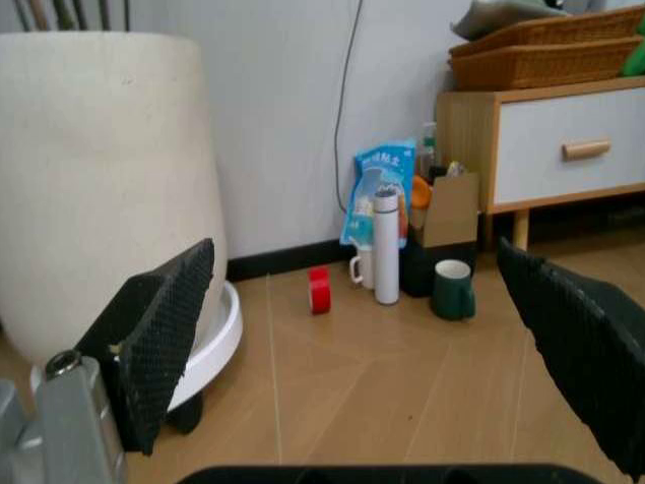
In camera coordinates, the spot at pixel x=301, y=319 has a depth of 85.8 centimeters.
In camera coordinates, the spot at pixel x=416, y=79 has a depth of 103.2 centimeters.
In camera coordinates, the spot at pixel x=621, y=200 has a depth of 122.1 centimeters.
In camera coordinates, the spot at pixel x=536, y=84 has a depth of 80.9 centimeters.
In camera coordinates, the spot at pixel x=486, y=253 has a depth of 105.4 centimeters.
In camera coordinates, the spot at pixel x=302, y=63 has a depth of 96.4 centimeters.
